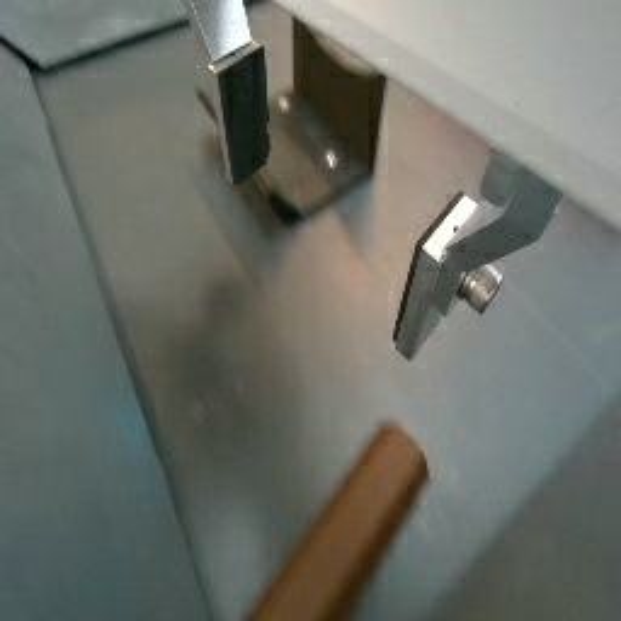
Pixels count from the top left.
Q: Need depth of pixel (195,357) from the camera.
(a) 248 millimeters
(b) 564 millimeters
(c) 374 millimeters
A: (a)
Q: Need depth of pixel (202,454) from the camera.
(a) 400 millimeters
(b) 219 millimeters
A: (b)
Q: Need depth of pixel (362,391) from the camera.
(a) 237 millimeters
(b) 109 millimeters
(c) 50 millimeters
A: (a)
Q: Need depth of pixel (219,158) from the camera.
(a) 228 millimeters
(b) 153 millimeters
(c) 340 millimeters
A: (c)
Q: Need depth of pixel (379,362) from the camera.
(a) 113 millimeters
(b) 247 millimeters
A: (b)
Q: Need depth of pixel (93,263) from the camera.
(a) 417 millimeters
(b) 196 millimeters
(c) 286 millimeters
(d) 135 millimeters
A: (c)
